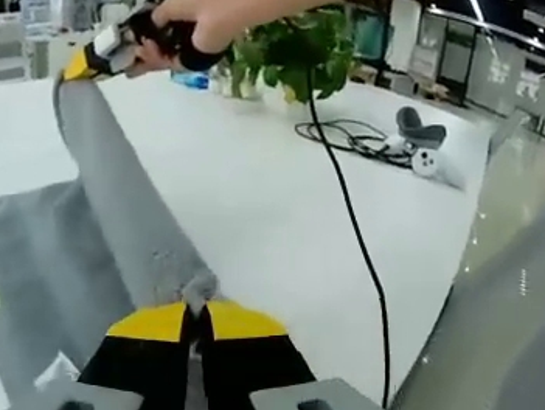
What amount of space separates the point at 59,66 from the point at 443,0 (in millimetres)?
6363

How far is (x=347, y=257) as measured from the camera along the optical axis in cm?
39.9

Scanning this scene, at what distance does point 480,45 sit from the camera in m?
4.750

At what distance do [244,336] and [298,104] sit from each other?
964 mm

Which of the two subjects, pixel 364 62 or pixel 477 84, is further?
pixel 477 84

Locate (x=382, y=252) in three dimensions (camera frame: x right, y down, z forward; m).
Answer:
(0.148, 0.066, 0.422)

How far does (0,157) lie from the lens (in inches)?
15.88

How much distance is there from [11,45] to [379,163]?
2771 millimetres

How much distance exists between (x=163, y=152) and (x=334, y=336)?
0.414m

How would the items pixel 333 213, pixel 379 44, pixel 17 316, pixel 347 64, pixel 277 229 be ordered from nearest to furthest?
pixel 17 316 < pixel 277 229 < pixel 333 213 < pixel 347 64 < pixel 379 44

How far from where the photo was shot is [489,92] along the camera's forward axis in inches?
192.99

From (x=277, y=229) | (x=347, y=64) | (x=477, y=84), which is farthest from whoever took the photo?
(x=477, y=84)

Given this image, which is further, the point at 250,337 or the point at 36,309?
the point at 36,309

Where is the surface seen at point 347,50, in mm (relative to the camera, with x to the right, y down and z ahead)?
(208, -389, 776)

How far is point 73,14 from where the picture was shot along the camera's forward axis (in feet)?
8.468

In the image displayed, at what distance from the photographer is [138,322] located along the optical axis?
0.305ft

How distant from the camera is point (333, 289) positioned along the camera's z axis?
34.6 cm

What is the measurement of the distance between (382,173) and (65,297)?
599 millimetres

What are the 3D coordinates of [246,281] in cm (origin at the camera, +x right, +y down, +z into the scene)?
(-2.5, 7.9, 33.1)

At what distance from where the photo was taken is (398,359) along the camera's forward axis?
0.902 ft

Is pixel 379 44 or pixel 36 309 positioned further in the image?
pixel 379 44

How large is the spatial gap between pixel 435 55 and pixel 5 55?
6.652 m

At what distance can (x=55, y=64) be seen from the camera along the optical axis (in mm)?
2104
